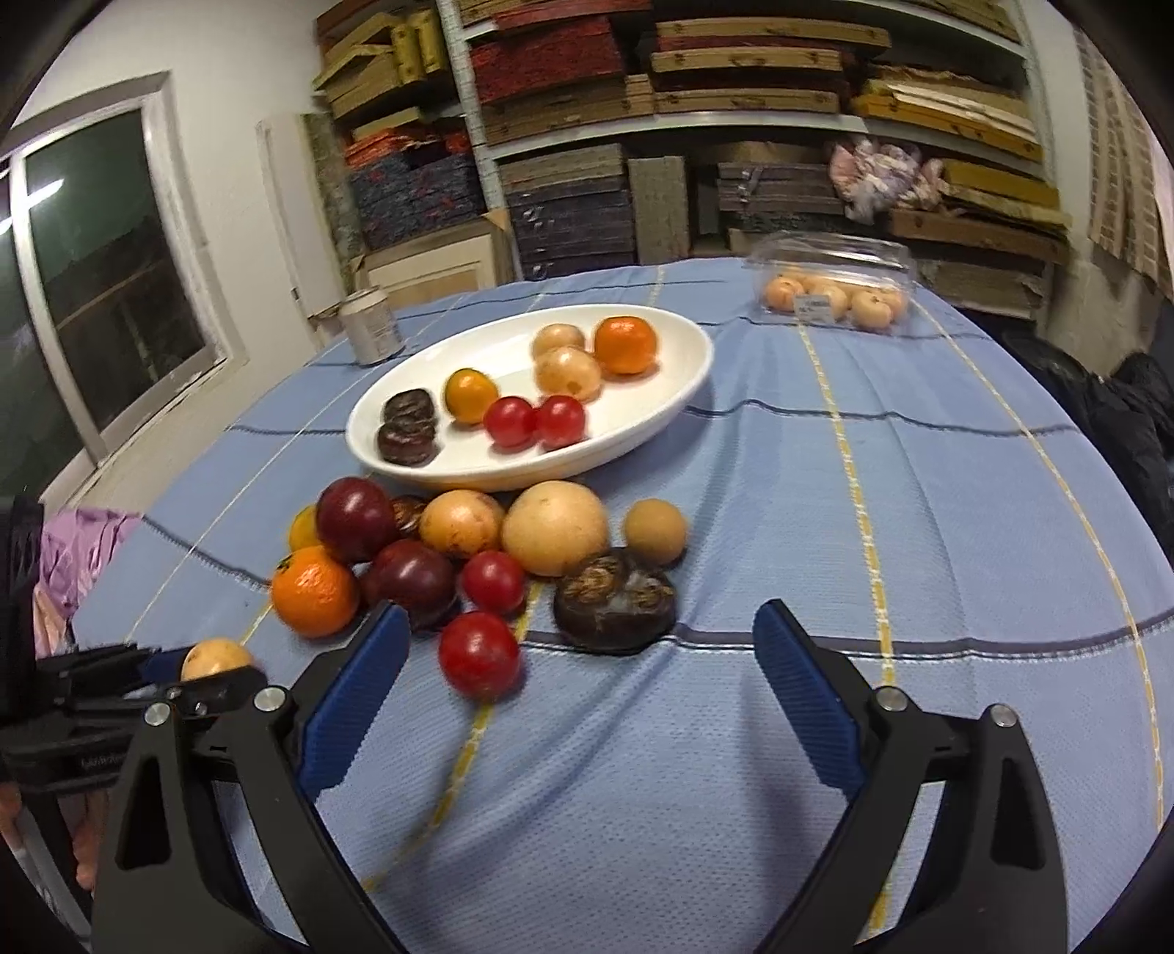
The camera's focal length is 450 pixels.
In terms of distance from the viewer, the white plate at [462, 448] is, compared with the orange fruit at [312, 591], farther.
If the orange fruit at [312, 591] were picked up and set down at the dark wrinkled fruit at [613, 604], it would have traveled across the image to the right.
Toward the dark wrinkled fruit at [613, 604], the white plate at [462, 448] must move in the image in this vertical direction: down.
